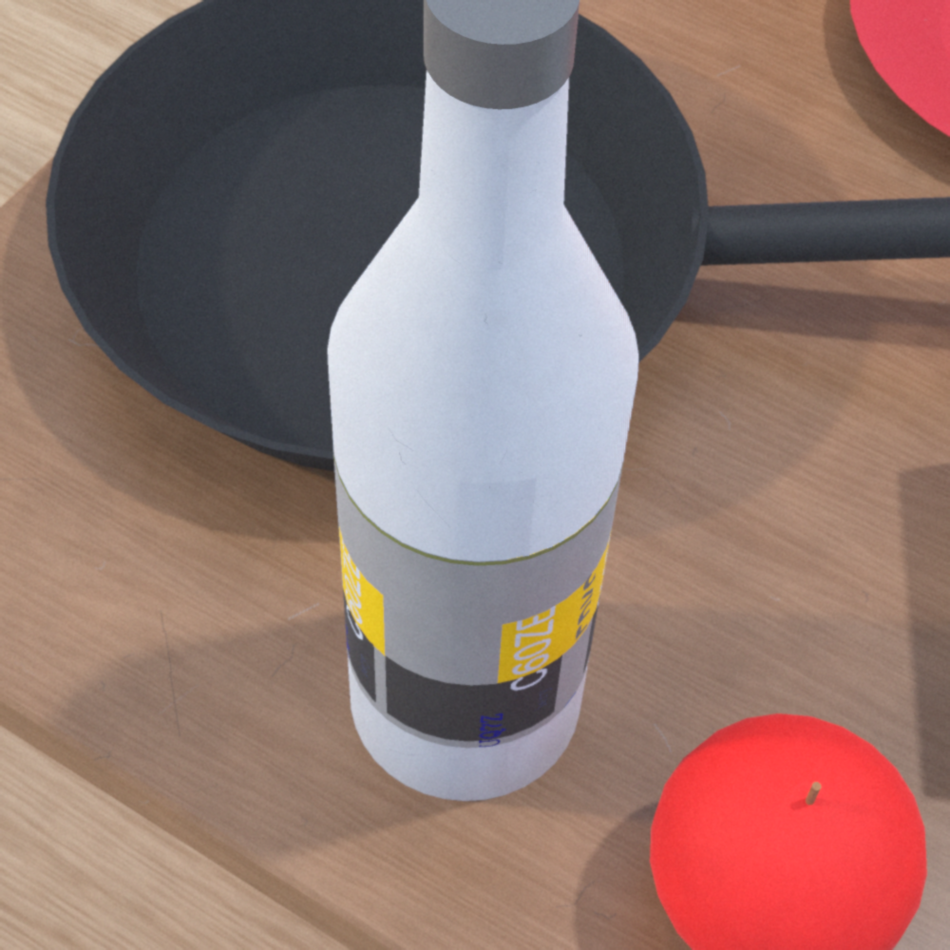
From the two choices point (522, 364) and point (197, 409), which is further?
point (197, 409)

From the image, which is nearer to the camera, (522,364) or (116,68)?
(522,364)

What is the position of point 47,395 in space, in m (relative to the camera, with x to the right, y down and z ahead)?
(-0.155, -0.029, 0.661)

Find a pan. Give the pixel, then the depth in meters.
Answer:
[316,167], 0.720 meters

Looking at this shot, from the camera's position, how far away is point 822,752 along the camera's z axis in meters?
0.513

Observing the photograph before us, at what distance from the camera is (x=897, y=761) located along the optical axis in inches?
23.25

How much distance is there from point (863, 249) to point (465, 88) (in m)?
0.329

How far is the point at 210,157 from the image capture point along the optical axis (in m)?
0.721

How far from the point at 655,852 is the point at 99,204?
323 millimetres

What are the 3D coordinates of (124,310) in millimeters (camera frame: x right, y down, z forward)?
(-128, -60, 664)

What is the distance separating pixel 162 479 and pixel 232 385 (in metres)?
0.045

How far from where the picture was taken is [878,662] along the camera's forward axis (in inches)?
24.02

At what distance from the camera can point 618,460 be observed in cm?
45.7

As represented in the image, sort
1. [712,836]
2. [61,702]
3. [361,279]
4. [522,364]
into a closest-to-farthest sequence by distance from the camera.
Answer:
[522,364]
[361,279]
[712,836]
[61,702]

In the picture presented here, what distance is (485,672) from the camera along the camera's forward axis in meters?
0.504

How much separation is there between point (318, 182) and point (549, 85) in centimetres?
37.2

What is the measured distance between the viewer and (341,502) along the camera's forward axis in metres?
0.477

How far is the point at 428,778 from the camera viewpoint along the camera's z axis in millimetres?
569
